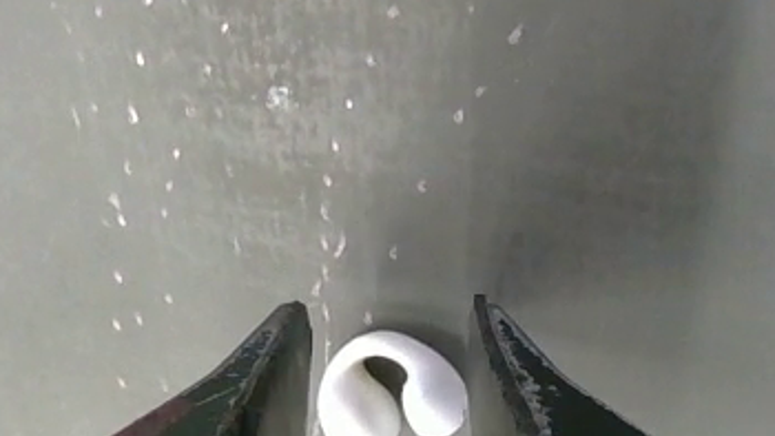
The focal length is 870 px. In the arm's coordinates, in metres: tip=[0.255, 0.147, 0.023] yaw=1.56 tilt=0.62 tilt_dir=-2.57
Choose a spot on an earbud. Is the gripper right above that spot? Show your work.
Earbud: at (359, 419)
Where the gripper would land: (414, 292)
Error right in the picture ≈ -0.009 m
Error up in the picture ≈ -0.025 m
Picture right, in the arm's axes = (cos(yaw), sin(yaw)) = (cos(1.56), sin(1.56)) = (0.011, 1.000)
Picture up, in the arm's axes = (-sin(yaw), cos(yaw)) = (-1.000, 0.011)
Move = error right * picture right + error up * picture up = -0.009 * (0.011, 1.000) + (-0.025) * (-1.000, 0.011) = (0.025, -0.009) m
New position = tip + move = (0.255, 0.147) + (0.025, -0.009) = (0.280, 0.138) m
Length of the move = sqrt(0.025^2 + (-0.009)^2) = 0.027 m
Lined up (within 0.02 m)? 0.027 >= 0.02, so no
